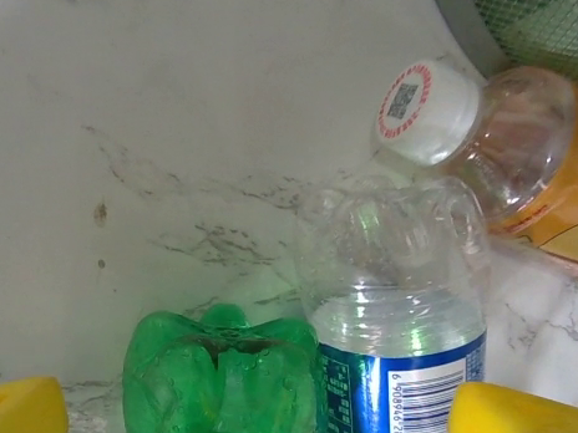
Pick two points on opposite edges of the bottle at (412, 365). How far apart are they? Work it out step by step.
Real span ≈ 4.7 cm
Edges: (324, 365), (482, 365)
Span in the image = 482 - 324 = 158 px
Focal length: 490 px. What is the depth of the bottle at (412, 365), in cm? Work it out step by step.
Depth = focal length × real span / span in the image = 490 × 4.7 / 158 = 14.6 cm
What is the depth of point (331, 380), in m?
0.151
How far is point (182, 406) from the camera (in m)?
0.121
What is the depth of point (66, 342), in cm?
15.9
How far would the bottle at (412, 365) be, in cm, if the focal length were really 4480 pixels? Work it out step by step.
Depth = focal length × real span / span in the image = 4480 × 4.7 / 158 = 133.3 cm
